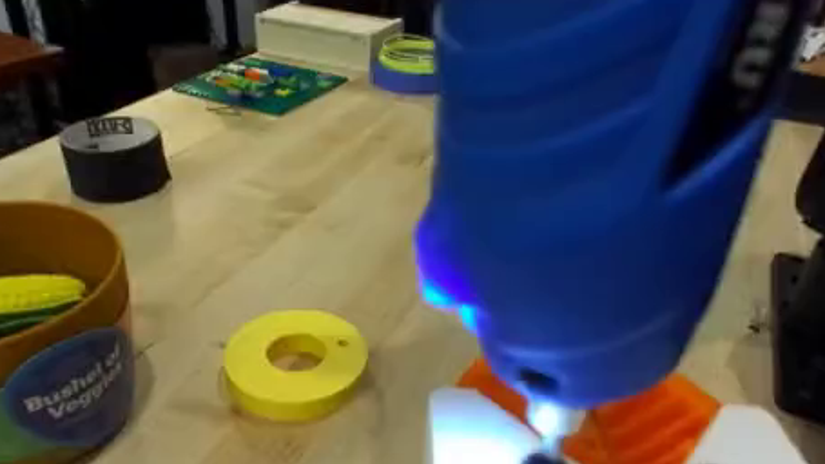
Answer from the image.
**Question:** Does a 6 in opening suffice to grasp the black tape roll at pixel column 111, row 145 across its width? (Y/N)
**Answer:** Y

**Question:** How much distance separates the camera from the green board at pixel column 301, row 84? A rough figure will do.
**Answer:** Around 85 cm

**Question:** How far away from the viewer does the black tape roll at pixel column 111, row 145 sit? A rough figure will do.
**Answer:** Around 58 cm

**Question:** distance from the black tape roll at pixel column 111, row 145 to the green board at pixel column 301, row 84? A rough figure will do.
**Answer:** Around 33 cm

